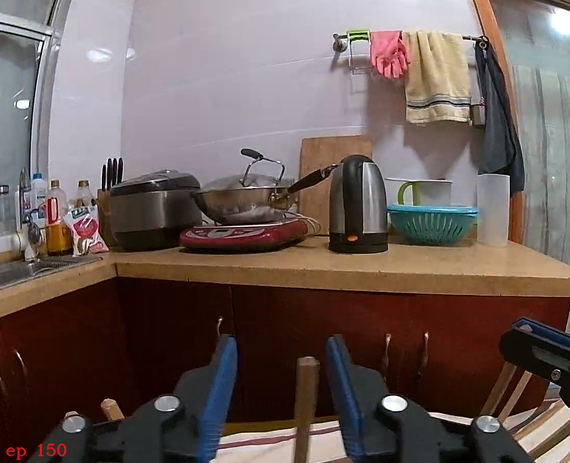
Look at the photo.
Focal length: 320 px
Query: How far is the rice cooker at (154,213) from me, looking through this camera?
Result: 884 millimetres
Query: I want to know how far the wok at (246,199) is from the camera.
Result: 839 millimetres
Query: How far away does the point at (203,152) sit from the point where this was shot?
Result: 1289 millimetres
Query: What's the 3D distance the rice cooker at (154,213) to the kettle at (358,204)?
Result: 580 millimetres
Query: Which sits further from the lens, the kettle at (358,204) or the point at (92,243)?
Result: The point at (92,243)
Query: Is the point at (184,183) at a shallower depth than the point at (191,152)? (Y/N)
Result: Y
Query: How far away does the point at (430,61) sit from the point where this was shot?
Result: 871 millimetres
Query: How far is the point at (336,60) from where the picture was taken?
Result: 1079 millimetres
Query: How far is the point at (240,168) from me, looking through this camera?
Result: 1241 millimetres
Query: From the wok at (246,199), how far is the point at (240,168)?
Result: 444 millimetres
